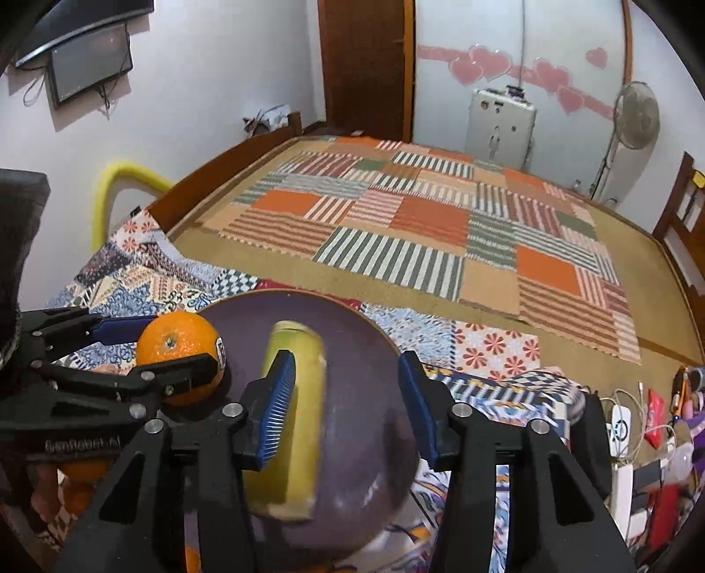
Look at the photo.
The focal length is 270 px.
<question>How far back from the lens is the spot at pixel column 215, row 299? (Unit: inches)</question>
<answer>9.5 inches</answer>
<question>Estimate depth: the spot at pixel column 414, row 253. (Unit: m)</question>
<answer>0.541 meters</answer>
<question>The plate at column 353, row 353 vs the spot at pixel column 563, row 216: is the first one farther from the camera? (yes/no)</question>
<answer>no</answer>
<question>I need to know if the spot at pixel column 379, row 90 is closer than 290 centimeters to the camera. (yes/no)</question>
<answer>yes</answer>
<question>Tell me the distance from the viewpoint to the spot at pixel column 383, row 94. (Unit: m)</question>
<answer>1.949 meters</answer>
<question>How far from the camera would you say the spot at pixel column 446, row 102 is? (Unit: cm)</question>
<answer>137.9 centimeters</answer>
